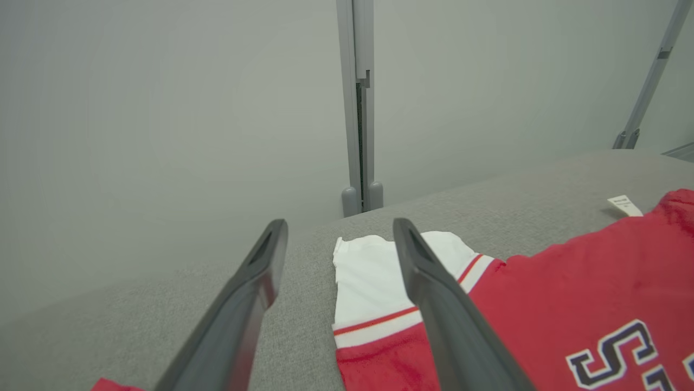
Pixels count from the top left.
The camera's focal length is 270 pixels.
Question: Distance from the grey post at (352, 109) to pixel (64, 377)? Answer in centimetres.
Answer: About 57.1 cm

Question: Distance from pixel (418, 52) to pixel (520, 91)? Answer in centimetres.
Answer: About 34.4 cm

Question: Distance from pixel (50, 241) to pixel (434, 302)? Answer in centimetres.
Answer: About 71.9 cm

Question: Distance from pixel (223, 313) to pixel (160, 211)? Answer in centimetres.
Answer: About 58.1 cm

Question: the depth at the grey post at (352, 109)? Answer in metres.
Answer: About 0.579 m

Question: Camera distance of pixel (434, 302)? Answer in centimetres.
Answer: About 7.1 cm

